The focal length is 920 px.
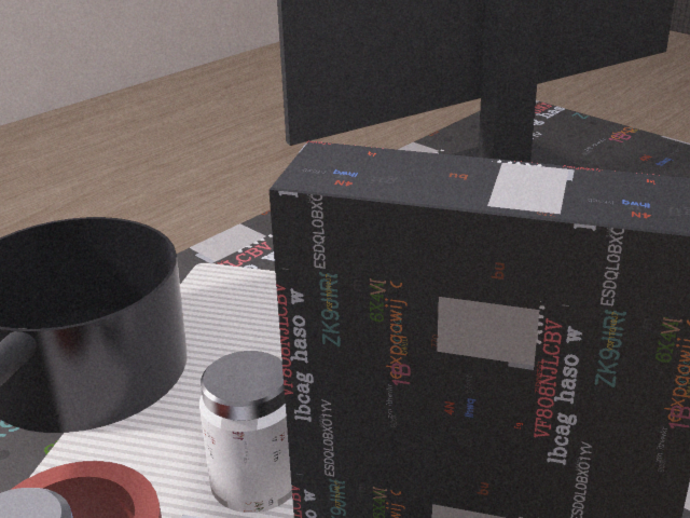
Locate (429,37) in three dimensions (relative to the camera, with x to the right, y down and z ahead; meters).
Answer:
(0.083, -0.217, 0.898)

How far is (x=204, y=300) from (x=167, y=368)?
0.132 metres

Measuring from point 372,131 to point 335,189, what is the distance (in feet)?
8.134

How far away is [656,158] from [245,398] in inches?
28.03

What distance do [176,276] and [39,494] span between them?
0.287 metres

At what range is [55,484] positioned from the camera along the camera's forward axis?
58.7cm

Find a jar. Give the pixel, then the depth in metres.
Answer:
(246, 431), 0.579 metres

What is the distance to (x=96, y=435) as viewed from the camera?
0.696 m

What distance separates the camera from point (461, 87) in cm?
94.7

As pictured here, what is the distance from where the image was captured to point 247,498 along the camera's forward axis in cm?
60.8

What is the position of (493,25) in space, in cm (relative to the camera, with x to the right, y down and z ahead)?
(14.8, -23.3, 91.2)

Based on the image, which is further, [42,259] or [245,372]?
[42,259]

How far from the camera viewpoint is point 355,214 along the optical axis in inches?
15.11

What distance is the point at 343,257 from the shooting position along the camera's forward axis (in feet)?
1.300

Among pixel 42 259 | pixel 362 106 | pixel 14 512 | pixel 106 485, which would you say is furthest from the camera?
pixel 362 106

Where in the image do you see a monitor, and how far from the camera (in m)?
(451, 60), 0.924 m

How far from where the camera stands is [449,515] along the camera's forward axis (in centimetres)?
45.6

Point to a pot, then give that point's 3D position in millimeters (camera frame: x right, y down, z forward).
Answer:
(70,358), at (-196, 71, 665)

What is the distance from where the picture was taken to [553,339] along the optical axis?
38.7 centimetres
